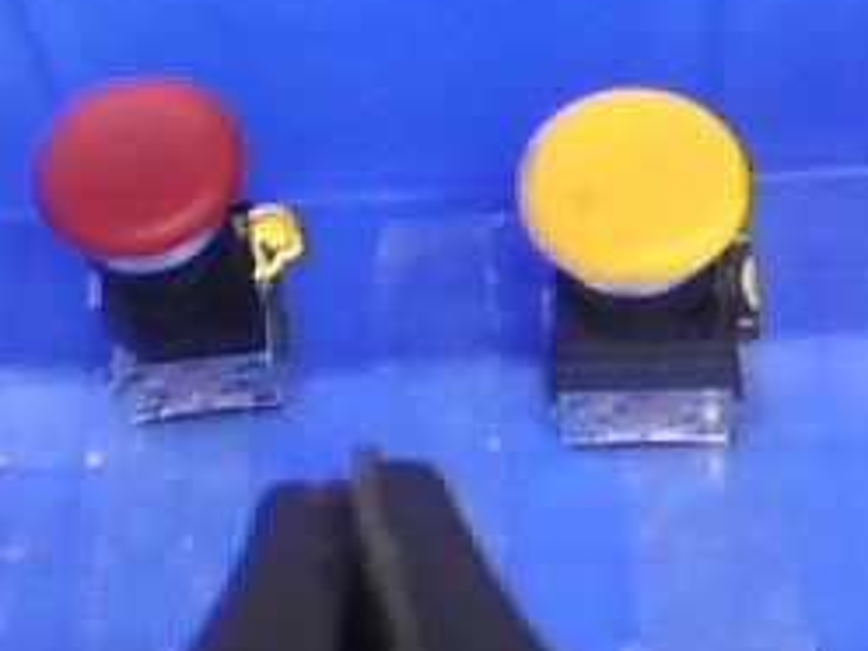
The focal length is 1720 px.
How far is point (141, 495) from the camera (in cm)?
35.5
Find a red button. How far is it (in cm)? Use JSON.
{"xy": [141, 155], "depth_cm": 31.1}
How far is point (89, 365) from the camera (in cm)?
37.6
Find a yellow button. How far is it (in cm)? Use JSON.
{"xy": [631, 173], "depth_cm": 29.5}
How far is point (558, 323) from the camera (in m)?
0.322
